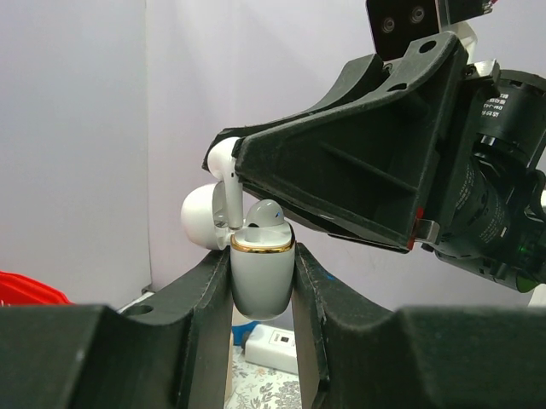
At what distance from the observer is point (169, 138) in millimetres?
837

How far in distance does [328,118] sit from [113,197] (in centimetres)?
76.8

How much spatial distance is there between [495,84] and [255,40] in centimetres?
64.5

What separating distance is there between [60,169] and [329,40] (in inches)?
23.19

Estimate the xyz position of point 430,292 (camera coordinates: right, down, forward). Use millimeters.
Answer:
(341, 177, 690)

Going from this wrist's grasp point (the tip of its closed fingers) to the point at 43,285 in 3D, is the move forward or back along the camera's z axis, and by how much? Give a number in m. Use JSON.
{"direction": "forward", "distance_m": 0.286}

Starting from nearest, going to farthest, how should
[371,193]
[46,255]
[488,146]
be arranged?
[371,193]
[488,146]
[46,255]

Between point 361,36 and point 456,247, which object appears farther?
point 361,36

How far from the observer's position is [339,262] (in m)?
0.74

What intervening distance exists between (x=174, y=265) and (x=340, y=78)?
82.7 cm

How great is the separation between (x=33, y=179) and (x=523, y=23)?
2.910 feet

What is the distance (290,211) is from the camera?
0.486 ft

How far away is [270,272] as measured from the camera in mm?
109

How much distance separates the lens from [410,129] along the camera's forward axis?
14.7cm

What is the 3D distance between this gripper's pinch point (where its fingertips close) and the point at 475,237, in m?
0.14

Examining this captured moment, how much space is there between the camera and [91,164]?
718 mm

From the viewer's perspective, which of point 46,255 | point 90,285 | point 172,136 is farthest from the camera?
point 172,136

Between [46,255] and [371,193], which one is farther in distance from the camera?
[46,255]

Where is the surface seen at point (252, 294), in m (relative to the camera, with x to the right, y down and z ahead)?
(-0.004, 0.029, 0.111)

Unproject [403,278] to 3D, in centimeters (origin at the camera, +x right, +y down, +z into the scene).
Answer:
(28.9, 14.9, 70.3)

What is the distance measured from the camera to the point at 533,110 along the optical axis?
0.21 metres

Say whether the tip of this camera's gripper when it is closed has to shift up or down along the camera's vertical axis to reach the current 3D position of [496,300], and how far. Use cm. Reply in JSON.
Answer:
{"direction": "down", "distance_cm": 16.5}

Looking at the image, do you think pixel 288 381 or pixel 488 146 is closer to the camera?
pixel 288 381

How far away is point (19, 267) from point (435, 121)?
717mm

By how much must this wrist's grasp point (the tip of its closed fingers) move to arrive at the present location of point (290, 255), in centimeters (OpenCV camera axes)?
(1.0, -0.2, -3.6)

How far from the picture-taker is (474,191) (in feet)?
0.61

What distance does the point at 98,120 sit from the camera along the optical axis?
71.3 centimetres
